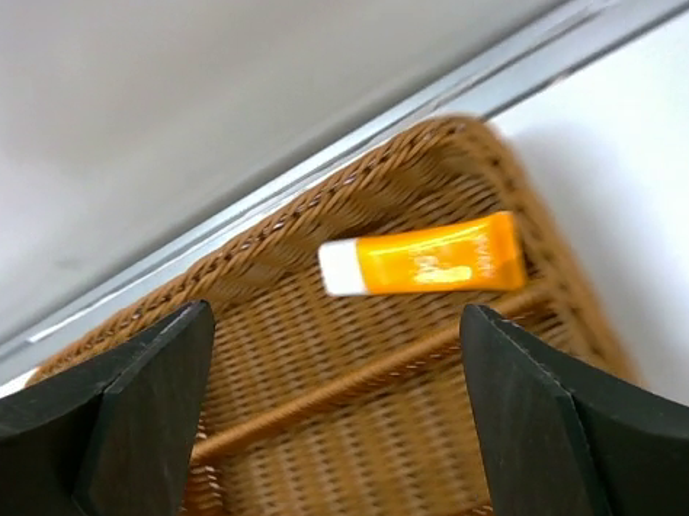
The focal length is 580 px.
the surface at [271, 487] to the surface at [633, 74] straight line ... 32 cm
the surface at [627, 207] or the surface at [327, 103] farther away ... the surface at [327, 103]
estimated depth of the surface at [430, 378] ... 33 cm
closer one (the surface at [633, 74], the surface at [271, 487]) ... the surface at [633, 74]
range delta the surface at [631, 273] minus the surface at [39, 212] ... -8 cm
